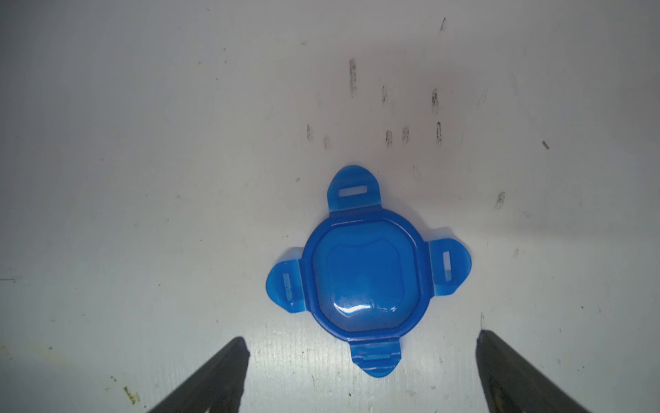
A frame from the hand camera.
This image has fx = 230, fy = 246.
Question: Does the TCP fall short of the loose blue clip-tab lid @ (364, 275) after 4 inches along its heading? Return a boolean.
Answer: False

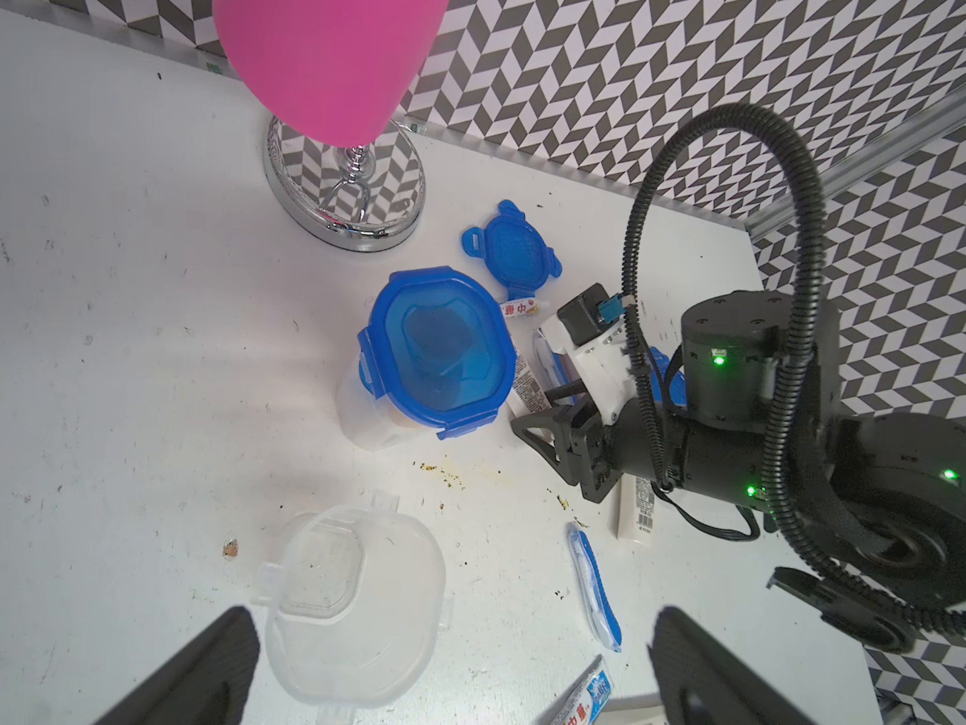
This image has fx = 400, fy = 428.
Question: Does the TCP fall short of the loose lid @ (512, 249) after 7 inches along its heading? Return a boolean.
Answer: True

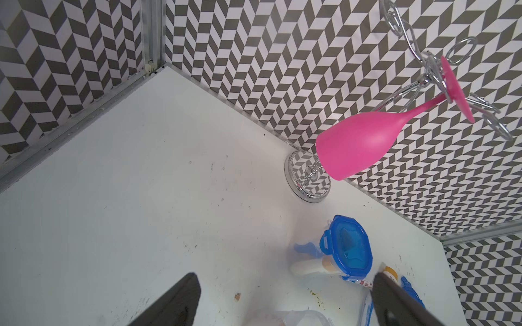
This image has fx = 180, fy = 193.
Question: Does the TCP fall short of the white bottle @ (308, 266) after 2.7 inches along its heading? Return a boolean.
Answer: True

